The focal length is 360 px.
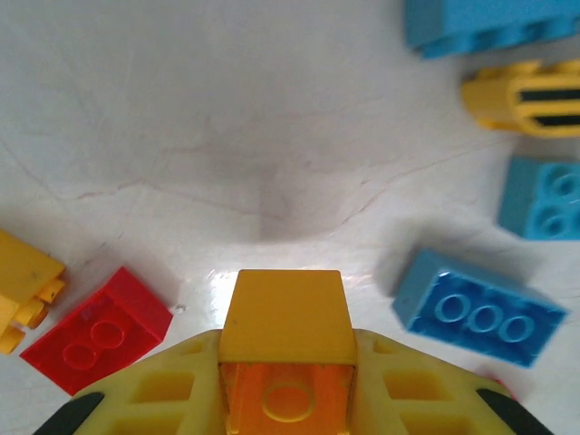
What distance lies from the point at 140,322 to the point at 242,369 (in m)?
0.074

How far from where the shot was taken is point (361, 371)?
0.227ft

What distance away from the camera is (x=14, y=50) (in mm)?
127

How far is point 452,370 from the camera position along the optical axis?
0.069 meters

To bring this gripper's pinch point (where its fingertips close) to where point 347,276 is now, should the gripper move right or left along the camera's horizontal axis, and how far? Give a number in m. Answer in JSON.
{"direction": "right", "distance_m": 0.028}

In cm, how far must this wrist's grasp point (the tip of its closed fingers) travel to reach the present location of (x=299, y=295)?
1.5

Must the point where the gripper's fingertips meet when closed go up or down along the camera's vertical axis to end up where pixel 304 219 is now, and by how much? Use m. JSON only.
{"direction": "up", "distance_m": 0.035}

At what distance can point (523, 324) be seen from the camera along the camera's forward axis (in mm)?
152

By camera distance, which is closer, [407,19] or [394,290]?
[407,19]

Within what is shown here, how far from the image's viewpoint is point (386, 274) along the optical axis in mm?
164

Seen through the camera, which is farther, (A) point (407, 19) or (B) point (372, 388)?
(A) point (407, 19)

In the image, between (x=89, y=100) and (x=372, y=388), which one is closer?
(x=372, y=388)

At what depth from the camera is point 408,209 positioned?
0.507ft

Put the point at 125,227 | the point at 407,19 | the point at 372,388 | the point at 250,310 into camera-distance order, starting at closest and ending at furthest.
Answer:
the point at 372,388 < the point at 250,310 < the point at 407,19 < the point at 125,227

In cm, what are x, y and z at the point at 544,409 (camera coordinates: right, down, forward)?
(14.3, 10.5, 19.5)

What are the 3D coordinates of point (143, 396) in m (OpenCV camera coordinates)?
(-0.026, 0.032, 0.064)

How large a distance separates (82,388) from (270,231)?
10.2 cm

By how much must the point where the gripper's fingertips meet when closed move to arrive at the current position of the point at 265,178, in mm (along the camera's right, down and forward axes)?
(-9, -52, 54)

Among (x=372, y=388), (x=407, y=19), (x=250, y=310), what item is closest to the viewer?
(x=372, y=388)

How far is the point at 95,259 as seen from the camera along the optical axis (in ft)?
0.503

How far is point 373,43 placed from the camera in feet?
0.437

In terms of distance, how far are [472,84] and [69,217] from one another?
0.550 feet

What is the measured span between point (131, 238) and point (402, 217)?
0.385 feet

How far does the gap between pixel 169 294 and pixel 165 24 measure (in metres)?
0.110

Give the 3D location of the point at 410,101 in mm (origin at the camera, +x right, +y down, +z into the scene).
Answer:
(50, -47, 140)

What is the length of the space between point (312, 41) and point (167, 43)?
53mm

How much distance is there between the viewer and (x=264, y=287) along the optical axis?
0.102 m
